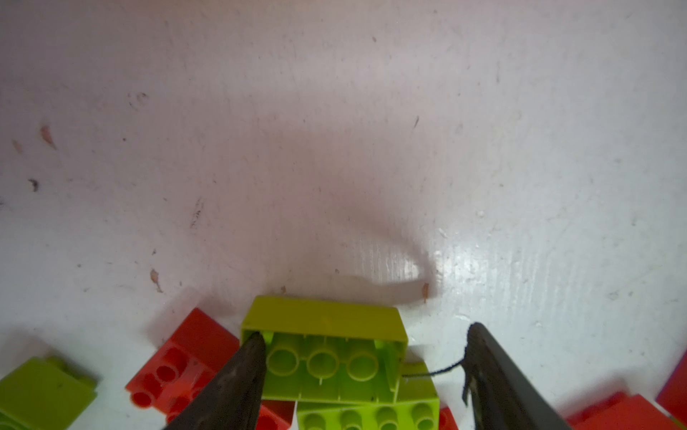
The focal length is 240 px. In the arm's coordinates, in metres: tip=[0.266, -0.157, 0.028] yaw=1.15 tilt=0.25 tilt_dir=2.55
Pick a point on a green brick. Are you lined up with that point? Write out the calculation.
Green brick: pixel (337, 347)
Where the gripper would land: (343, 350)
Gap right in the image ~ -0.002 m
Gap up in the image ~ 0.000 m
Image right, in the arm's axes = (cos(yaw), sin(yaw)) = (cos(1.15), sin(1.15)) = (0.408, 0.913)
Image up, in the arm's axes = (-sin(yaw), cos(yaw)) = (-0.913, 0.408)
Move = gap right * image right + gap up * image up = -0.002 * (0.408, 0.913) + 0.000 * (-0.913, 0.408) = (-0.001, -0.002) m
Target = tip + move = (0.266, -0.157) + (-0.001, -0.002) = (0.265, -0.159) m
Distance to move = sqrt((-0.001)**2 + (-0.002)**2) = 0.002 m
Lined up (within 0.02 m)? 0.002 < 0.02, so yes
